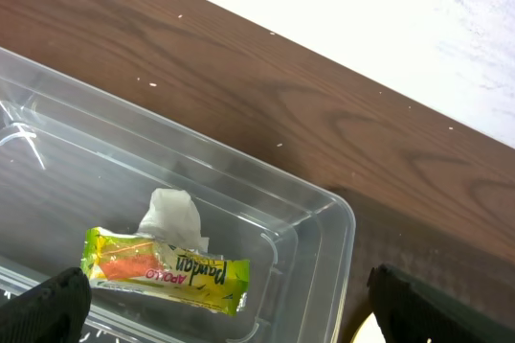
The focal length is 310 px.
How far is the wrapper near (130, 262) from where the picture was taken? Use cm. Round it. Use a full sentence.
The wrapper near (130, 262) sits 25 centimetres from the camera.
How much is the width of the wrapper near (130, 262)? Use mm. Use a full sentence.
The real width of the wrapper near (130, 262) is roughly 41 millimetres.
